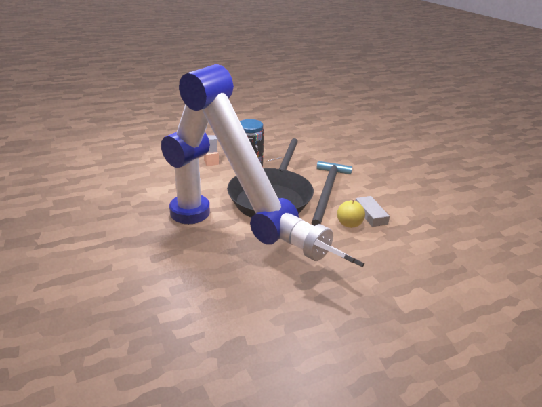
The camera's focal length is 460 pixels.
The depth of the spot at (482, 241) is 116 cm.
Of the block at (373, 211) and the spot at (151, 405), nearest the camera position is the spot at (151, 405).
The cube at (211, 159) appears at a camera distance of 145 cm.
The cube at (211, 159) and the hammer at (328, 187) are 39 cm apart.
